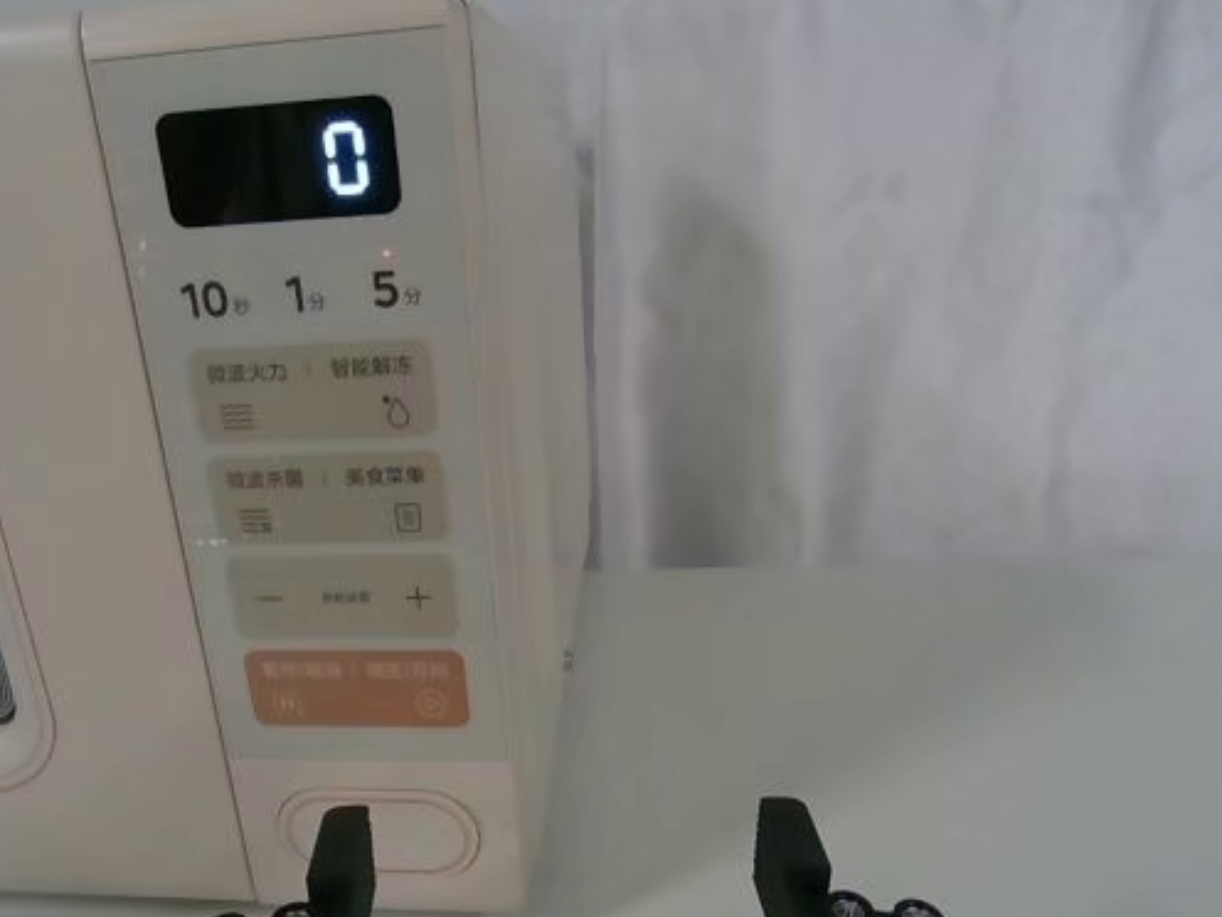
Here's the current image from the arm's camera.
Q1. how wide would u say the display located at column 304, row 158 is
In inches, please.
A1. 0.9

